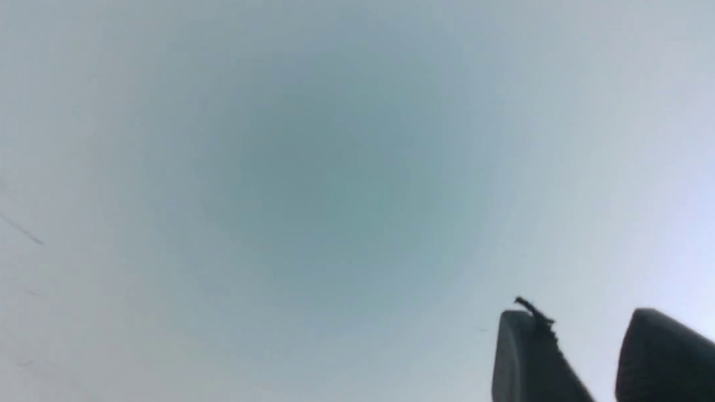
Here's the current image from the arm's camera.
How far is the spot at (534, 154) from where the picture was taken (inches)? 14 in.
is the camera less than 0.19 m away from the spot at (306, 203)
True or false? False.
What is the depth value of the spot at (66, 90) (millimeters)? 369 mm.
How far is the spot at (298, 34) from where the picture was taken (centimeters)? 35 cm.
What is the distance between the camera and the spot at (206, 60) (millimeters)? 358 mm.
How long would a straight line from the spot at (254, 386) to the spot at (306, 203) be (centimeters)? 14 cm.
